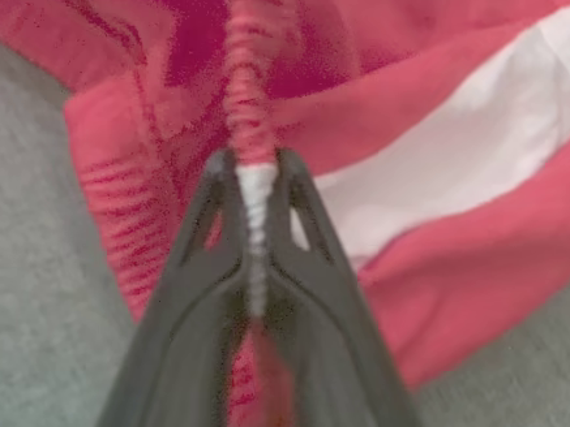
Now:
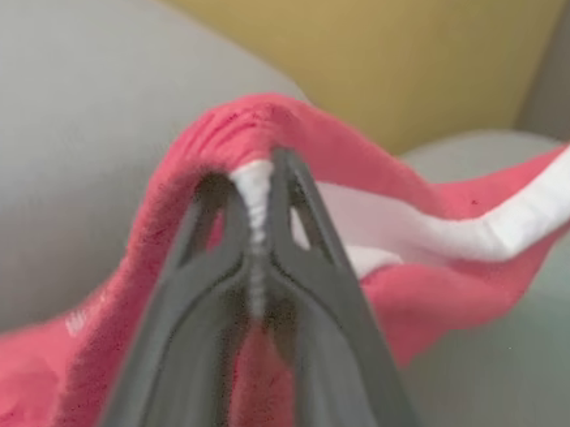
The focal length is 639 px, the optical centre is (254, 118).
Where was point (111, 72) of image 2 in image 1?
out of view
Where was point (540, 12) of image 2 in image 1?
out of view
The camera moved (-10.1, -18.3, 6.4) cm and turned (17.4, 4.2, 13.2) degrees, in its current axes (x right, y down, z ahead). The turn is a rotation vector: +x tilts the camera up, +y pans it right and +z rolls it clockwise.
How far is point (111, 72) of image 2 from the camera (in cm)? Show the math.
In image 1: out of view, so can't triangulate
Depth ≈ 59.0 cm
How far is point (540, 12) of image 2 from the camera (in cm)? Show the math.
In image 1: out of view, so can't triangulate
Depth ≈ 74.4 cm
